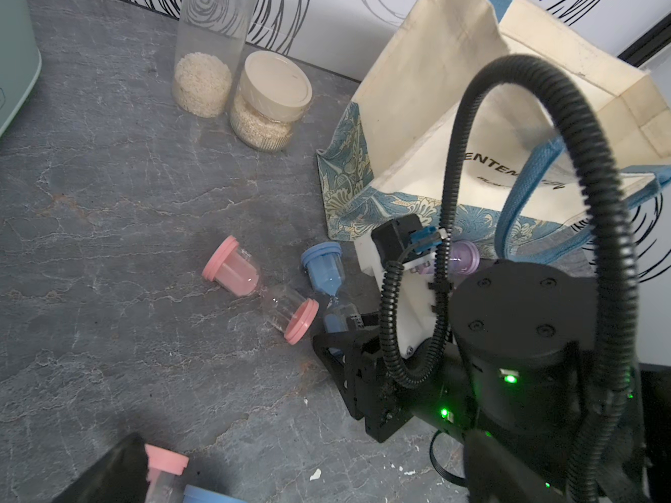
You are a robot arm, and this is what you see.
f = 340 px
How far away from the fingertips is the canvas bag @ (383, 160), in inches?
=> About 11 inches straight-line.
